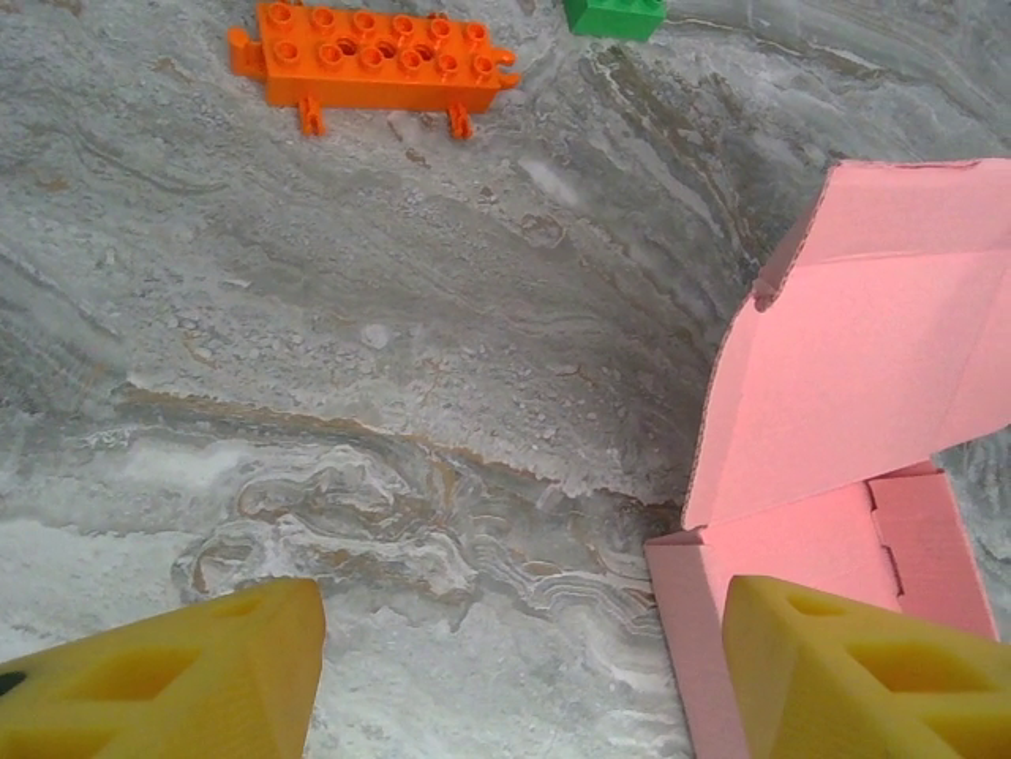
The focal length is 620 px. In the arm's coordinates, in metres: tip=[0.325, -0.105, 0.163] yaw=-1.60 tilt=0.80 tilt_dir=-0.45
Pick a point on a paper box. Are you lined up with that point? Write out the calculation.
Paper box: at (864, 359)
Going straight down, the gripper lands at: (361, 576)
Gap right in the picture ≈ 0.173 m
Gap up in the picture ≈ 0.081 m
Picture right, in the arm's axes = (cos(yaw), sin(yaw)) = (cos(-1.60), sin(-1.60)) = (-0.029, -1.000)
Picture up, in the arm's axes = (-sin(yaw), cos(yaw)) = (1.000, -0.029)
Move = gap right × picture right + gap up × picture up = 0.173 × (-0.029, -1.000) + 0.081 × (1.000, -0.029) = (0.076, -0.175) m
Target = tip + move = (0.325, -0.105) + (0.076, -0.175) = (0.401, -0.280) m
Length of the move = √(0.076² + (-0.175)²) = 0.191 m
Lined up (within 0.02 m)? 0.191 ≥ 0.02, so no
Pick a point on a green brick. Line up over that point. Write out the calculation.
Green brick: at (602, 22)
Going straight down, the gripper lands at: (361, 576)
Gap right in the picture ≈ 0.099 m
Gap up in the picture ≈ 0.268 m
Picture right, in the arm's axes = (cos(yaw), sin(yaw)) = (cos(-1.60), sin(-1.60)) = (-0.029, -1.000)
Picture up, in the arm's axes = (-sin(yaw), cos(yaw)) = (1.000, -0.029)
Move = gap right × picture right + gap up × picture up = 0.099 × (-0.029, -1.000) + 0.268 × (1.000, -0.029) = (0.265, -0.107) m
Target = tip + move = (0.325, -0.105) + (0.265, -0.107) = (0.590, -0.212) m
Length of the move = √(0.265² + (-0.107)²) = 0.286 m
Lined up already (within 0.02 m)? 0.286 ≥ 0.02, so no
